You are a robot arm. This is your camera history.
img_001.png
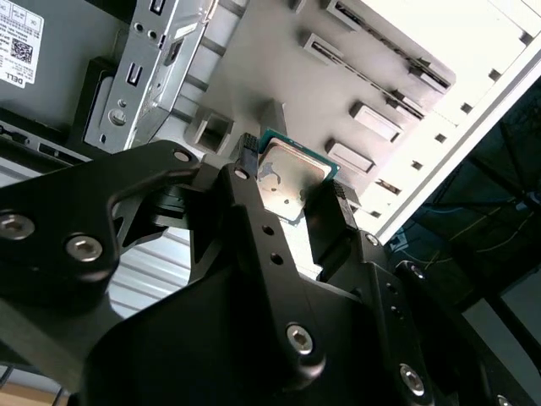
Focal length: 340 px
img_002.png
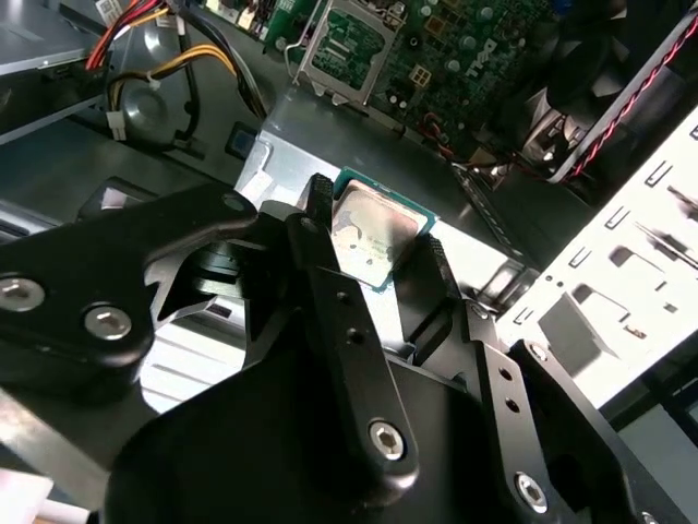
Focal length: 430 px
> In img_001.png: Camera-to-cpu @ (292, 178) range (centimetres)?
14.9cm
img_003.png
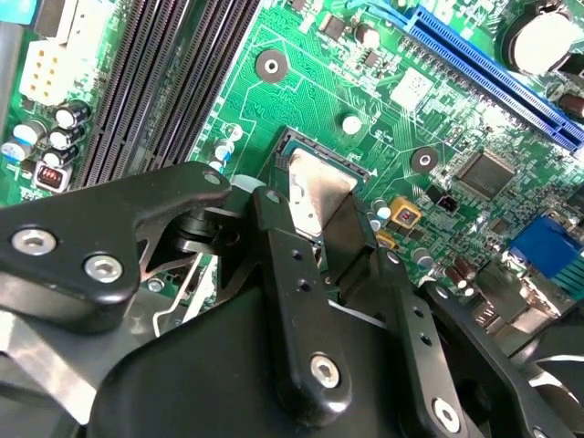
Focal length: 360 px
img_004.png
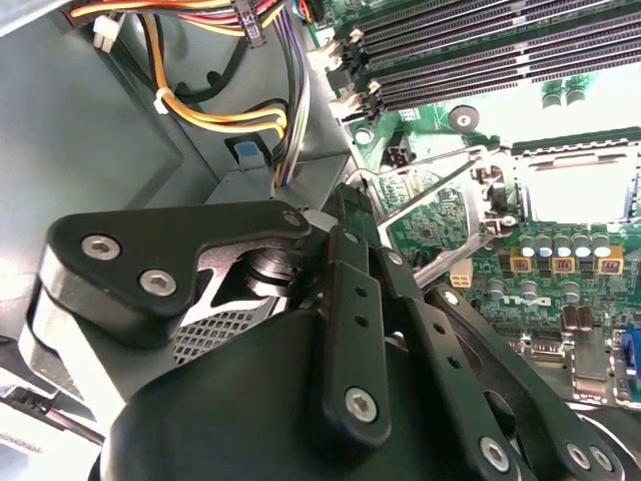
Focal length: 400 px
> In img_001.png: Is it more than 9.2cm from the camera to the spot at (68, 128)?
yes
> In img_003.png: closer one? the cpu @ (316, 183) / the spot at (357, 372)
the spot at (357, 372)
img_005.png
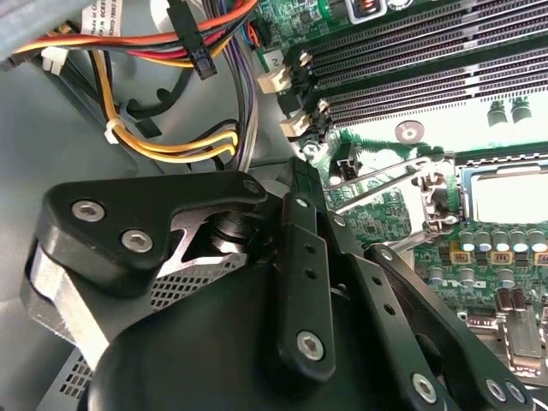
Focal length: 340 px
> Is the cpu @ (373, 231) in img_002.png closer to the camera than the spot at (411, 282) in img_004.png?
no
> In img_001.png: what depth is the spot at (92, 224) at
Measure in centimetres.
6.9cm
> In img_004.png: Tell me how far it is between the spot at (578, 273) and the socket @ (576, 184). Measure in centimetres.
6.4cm
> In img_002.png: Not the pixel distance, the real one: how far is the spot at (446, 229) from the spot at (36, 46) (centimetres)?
22.8cm
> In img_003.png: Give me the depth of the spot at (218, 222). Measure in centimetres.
10.8cm
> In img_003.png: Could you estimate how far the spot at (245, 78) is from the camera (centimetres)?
13.5cm
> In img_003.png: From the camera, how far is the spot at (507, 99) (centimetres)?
13.3cm
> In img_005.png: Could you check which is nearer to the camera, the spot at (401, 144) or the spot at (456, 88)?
the spot at (456, 88)
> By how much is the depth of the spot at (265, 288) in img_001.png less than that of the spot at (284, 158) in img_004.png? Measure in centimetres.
11.6cm
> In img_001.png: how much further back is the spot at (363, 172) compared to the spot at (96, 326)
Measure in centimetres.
32.1cm
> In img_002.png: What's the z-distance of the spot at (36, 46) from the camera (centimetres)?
22.0cm
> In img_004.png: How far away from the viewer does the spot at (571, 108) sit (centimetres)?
13.5cm
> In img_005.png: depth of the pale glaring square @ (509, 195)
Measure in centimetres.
14.0cm
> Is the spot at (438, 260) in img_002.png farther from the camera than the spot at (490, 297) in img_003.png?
no
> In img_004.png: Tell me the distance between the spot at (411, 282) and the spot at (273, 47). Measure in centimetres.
12.3cm
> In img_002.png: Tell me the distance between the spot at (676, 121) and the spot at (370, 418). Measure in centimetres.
17.7cm
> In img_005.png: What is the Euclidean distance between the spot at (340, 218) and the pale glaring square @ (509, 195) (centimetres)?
7.4cm
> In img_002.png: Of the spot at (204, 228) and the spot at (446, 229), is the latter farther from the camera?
yes
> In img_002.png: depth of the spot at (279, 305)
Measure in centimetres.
9.8cm
